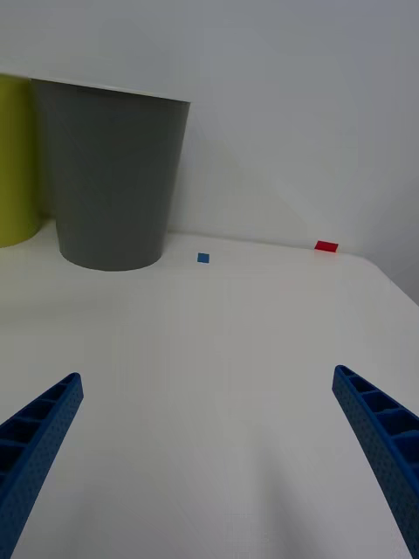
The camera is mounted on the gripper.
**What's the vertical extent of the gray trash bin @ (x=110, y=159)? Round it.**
22 cm.

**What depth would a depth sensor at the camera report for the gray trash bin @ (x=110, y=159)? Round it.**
41 cm.

